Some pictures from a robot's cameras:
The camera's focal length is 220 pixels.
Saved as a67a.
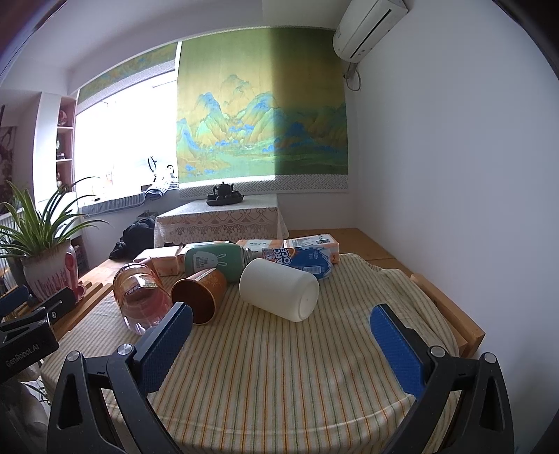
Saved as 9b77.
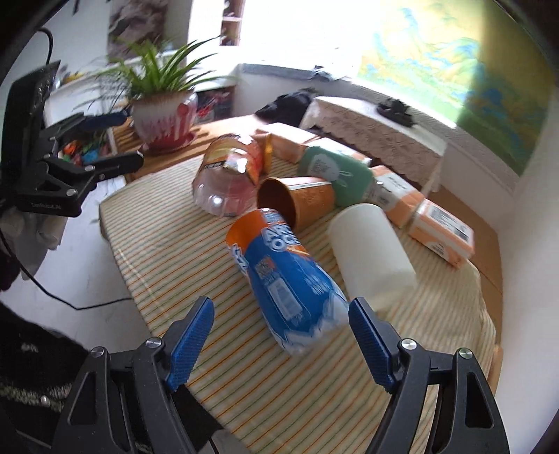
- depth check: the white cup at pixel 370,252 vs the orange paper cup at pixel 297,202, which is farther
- the orange paper cup
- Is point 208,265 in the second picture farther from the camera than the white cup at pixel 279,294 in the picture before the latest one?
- no
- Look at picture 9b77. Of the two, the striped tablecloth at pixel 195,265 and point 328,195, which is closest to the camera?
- the striped tablecloth at pixel 195,265
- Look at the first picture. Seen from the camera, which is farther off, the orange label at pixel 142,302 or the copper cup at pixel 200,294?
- the copper cup
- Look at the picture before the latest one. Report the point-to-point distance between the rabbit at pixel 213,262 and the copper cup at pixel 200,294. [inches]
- 3.2 inches
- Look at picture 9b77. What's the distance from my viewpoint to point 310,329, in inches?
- 5.5 inches
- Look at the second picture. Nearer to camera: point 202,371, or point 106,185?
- point 202,371
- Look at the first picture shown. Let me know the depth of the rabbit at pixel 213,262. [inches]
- 14.4 inches
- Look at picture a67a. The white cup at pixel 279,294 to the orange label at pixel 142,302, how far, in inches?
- 7.3 inches
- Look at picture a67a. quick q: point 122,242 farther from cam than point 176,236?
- yes
